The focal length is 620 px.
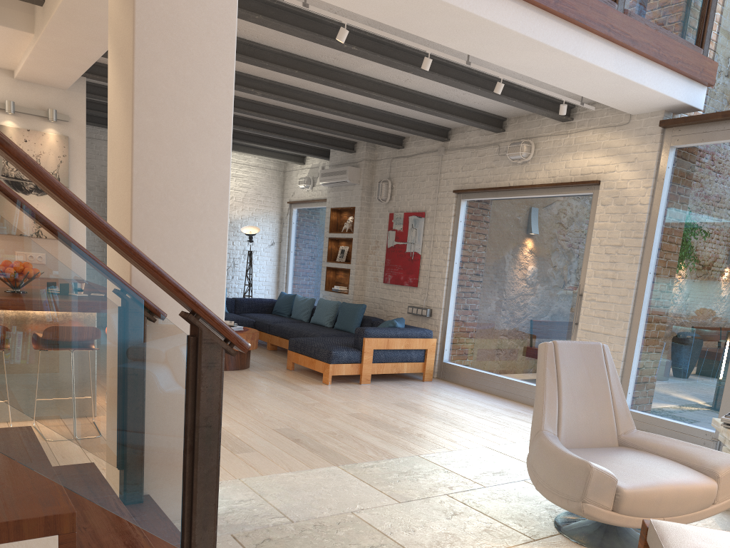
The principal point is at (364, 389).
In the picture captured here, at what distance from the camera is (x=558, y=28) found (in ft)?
13.6

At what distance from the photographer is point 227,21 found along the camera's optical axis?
9.03ft

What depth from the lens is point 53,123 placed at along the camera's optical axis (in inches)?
238

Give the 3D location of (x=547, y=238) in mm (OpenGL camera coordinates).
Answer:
(1917, 1591, -6542)

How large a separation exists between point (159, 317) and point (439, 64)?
4.25m

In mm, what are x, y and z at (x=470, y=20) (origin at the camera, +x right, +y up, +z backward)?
(653, 2278, -3835)

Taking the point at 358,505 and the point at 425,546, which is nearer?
the point at 425,546

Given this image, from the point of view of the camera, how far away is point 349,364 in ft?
22.9

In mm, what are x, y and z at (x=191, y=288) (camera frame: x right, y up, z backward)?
(-813, 474, -2911)

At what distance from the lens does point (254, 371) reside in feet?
24.0

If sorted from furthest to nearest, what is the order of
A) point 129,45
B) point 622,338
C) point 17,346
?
point 622,338 → point 129,45 → point 17,346

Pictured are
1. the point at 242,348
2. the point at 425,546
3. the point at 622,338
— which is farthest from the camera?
the point at 622,338

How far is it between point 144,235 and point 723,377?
4647 mm

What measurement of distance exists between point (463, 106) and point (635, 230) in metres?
2.22

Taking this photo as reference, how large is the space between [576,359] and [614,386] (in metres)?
0.29

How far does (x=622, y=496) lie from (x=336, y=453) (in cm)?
207

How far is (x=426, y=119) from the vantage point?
7181 mm

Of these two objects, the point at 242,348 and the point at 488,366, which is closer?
the point at 242,348

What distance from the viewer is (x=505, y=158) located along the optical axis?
6843mm

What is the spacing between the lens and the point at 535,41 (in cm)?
408

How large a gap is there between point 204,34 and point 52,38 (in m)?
2.58

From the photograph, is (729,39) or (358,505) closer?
(358,505)

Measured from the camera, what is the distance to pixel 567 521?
346 centimetres
